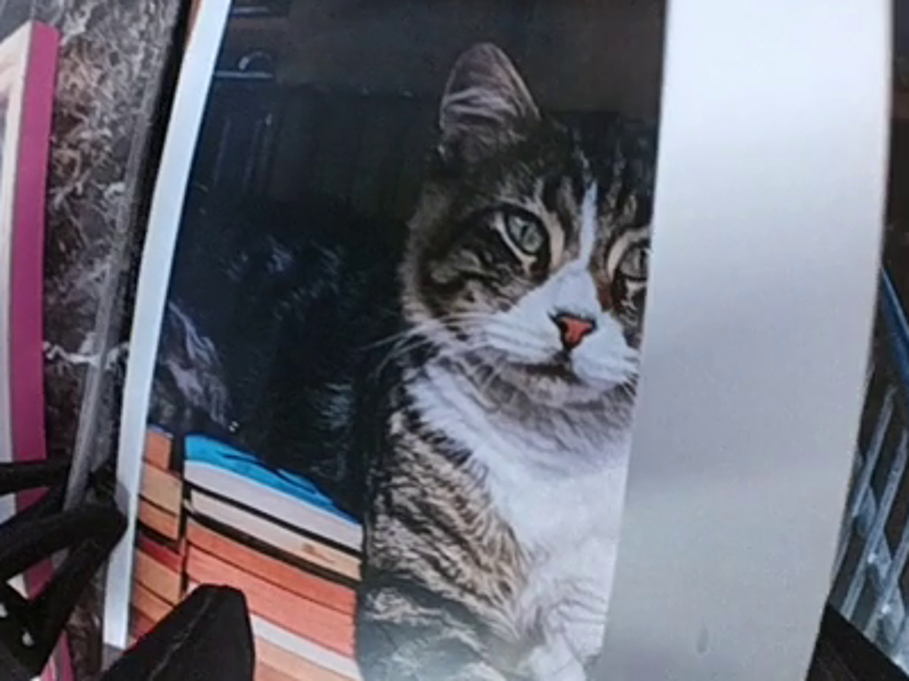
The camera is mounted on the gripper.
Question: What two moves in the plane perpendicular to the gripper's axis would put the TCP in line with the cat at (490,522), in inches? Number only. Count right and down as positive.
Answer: -0.1, 2.7

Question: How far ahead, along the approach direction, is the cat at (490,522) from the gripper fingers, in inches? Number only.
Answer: 3.3

